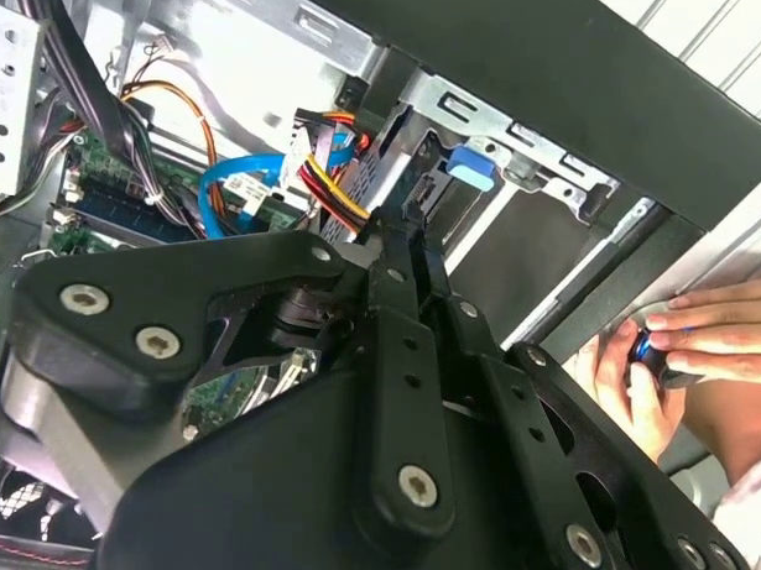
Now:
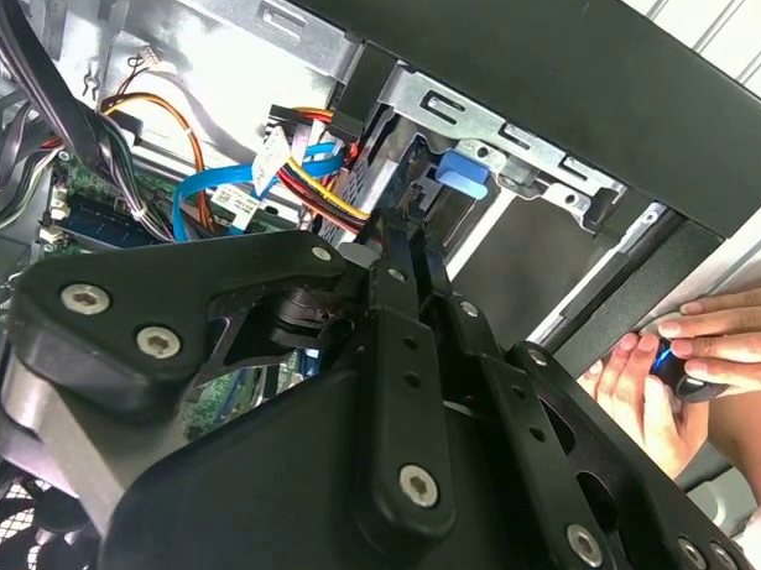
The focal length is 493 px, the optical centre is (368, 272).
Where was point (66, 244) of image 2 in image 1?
[78, 225]
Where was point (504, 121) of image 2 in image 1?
[512, 121]
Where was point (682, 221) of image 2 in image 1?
[669, 215]
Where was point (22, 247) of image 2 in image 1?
[33, 229]
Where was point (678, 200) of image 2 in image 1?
[665, 196]
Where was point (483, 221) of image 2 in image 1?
[486, 212]
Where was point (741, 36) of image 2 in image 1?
[729, 41]
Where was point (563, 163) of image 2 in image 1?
[563, 160]
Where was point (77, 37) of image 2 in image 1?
[101, 27]
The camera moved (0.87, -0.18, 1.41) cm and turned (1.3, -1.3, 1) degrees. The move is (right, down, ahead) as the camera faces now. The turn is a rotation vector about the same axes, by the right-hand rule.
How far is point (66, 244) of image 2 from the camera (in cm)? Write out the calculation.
In image 1: (78, 225)
Lens distortion: small
With the camera's turn undone = (78, 225) rotated by (-1.3, 1.3, -1) degrees = (93, 242)
Disparity in x = 93 - 66 = 27 px
Pixels from centre = 93 - 368 = -275 px
Depth = (focal length × move right - pixels from centre × move ahead) / disparity = (493 × 0.87 - (-275) × 1.41) / 27 = (428.91 - (-387.75)) / 27 = 816.66 / 27 = 30.2 cm
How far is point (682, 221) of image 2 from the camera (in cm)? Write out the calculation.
In image 1: (669, 215)
Lens distortion: small
With the camera's turn undone = (669, 215) rotated by (-1.3, 1.3, -1) degrees = (683, 220)
Disparity in x = 683 - 682 = 1 px, too small to triangulate
Depth ≈ 15.3 cm
